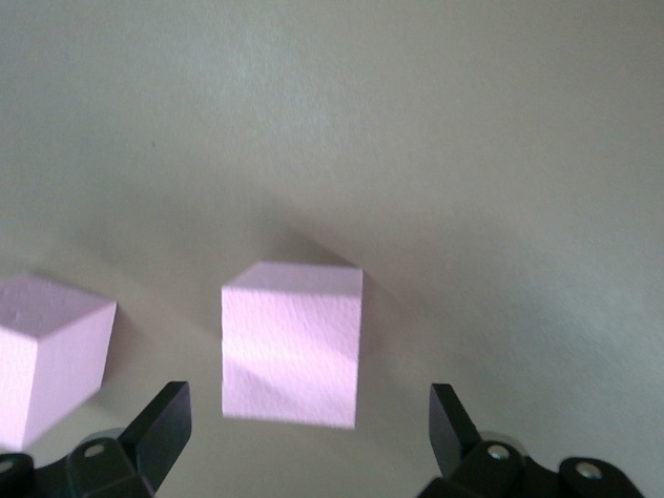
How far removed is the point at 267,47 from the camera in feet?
0.711

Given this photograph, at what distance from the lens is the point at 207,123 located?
226 millimetres

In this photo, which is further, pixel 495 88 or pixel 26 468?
pixel 495 88

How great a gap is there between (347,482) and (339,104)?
0.744 feet

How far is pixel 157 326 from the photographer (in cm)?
24.8

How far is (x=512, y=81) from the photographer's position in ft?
0.685

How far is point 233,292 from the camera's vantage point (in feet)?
0.572

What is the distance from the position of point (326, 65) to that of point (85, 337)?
0.199 m

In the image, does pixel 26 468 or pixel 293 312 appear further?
pixel 293 312

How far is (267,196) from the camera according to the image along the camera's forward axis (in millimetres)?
229

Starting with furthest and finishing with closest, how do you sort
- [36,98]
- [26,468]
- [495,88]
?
[36,98], [495,88], [26,468]

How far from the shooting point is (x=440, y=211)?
222mm

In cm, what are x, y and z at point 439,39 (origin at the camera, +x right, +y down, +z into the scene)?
(5.5, -10.8, 20.9)

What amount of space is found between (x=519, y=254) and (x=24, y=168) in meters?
0.288

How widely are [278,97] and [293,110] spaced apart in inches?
0.42

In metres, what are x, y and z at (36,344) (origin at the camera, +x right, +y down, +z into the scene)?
(-0.137, 0.044, 0.188)

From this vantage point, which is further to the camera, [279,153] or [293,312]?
[279,153]

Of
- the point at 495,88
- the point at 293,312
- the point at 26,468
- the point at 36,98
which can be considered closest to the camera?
the point at 26,468

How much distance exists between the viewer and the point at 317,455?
0.826 feet

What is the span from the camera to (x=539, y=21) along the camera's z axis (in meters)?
0.203

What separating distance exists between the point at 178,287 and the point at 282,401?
0.103 meters

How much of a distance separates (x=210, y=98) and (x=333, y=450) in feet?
0.721

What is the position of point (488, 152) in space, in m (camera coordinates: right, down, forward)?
(0.083, -0.051, 0.215)
